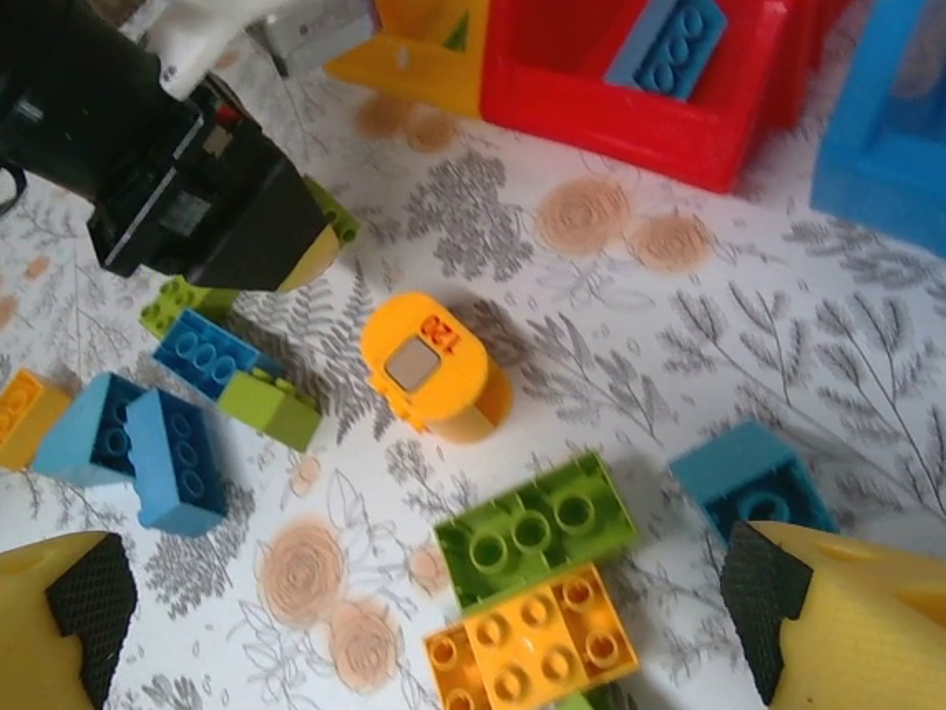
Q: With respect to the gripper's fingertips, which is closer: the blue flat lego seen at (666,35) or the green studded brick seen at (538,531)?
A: the green studded brick
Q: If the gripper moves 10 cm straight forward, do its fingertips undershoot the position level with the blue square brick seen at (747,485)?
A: no
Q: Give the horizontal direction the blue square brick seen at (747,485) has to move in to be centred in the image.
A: left
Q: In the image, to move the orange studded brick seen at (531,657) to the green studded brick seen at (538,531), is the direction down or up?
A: up
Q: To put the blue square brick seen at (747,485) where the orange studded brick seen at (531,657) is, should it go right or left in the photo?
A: left
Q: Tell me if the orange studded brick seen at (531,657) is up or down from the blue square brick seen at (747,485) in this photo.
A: down
